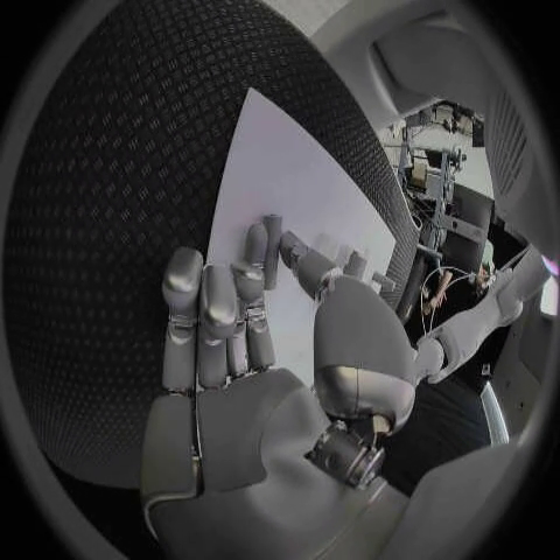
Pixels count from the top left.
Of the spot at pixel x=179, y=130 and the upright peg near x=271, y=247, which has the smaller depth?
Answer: spot at pixel x=179, y=130
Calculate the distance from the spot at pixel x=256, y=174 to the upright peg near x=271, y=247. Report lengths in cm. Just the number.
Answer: 5
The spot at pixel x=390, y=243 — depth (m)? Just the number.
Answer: 0.30
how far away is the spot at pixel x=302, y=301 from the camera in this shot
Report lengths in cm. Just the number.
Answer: 18
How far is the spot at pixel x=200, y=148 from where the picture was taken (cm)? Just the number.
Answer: 8
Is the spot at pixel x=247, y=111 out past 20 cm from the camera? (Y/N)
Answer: N
